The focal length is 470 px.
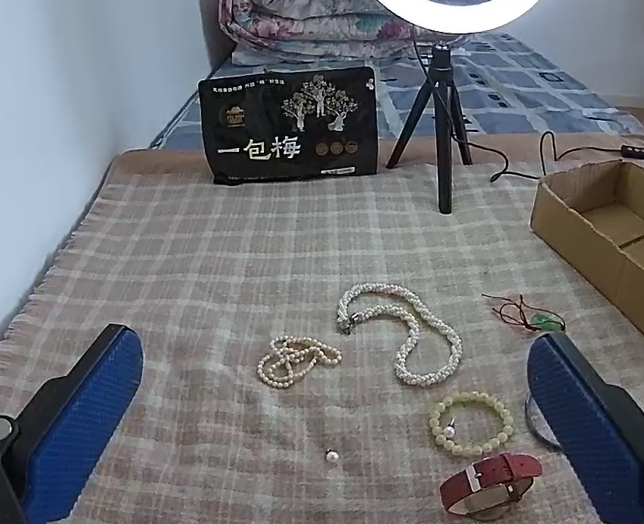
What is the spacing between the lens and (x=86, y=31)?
0.551m

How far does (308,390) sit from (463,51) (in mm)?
1226

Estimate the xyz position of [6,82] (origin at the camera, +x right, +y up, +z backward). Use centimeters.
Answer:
(-34.9, 18.3, -39.8)

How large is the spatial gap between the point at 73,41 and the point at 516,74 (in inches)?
41.07

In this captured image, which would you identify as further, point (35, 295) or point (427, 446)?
point (35, 295)

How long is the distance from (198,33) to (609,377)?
1154 mm

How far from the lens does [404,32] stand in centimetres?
114.7

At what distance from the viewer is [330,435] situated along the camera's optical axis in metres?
0.325

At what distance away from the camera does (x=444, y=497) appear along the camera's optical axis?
0.255 metres

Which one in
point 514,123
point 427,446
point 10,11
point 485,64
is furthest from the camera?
point 485,64

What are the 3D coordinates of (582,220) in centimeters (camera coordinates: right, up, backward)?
(25.2, 3.3, -40.2)

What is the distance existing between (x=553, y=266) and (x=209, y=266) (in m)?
0.361

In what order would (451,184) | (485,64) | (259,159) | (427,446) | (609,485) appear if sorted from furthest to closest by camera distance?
1. (485,64)
2. (259,159)
3. (451,184)
4. (427,446)
5. (609,485)

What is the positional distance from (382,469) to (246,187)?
1.380ft

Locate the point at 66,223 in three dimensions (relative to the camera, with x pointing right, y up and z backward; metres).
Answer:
(-0.334, 0.041, -0.545)

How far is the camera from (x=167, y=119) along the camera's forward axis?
902 millimetres

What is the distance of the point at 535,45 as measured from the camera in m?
1.573

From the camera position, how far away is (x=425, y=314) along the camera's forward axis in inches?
16.21

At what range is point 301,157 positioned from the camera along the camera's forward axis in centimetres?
60.7

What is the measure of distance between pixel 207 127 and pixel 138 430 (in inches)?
15.81

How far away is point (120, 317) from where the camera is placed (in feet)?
1.369

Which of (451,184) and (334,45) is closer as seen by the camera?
(451,184)

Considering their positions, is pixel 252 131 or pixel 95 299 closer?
pixel 95 299
